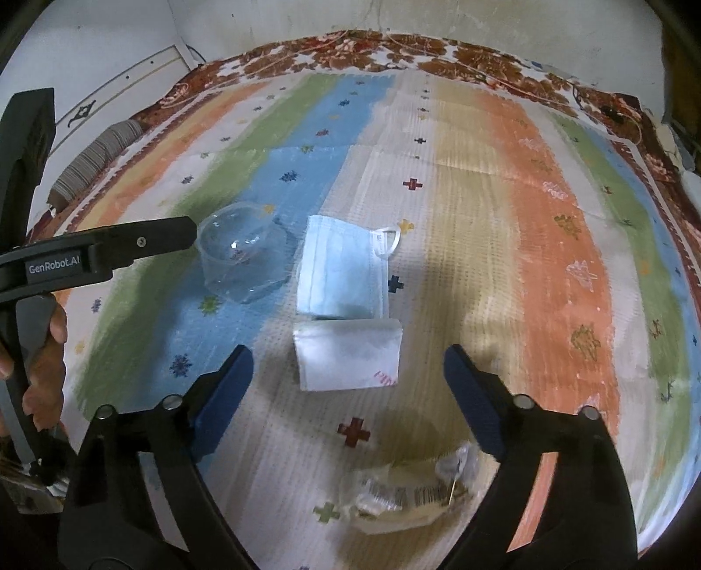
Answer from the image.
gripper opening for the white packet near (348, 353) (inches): 2.5
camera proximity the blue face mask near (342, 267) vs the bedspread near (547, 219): blue face mask
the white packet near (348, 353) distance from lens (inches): 6.2
